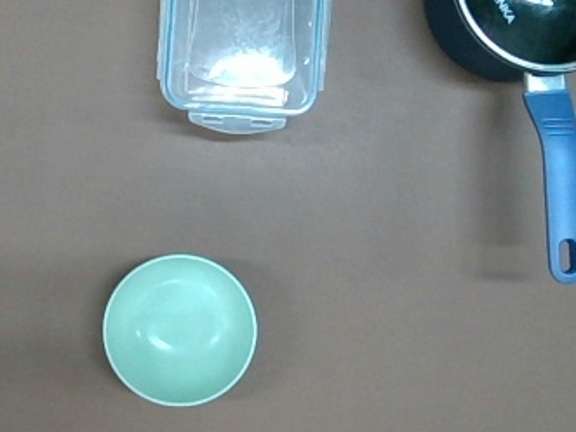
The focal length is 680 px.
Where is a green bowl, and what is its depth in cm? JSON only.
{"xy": [180, 316], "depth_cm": 63.2}
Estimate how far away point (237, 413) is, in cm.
64.3
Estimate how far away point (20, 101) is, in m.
0.626
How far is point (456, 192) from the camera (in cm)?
63.5
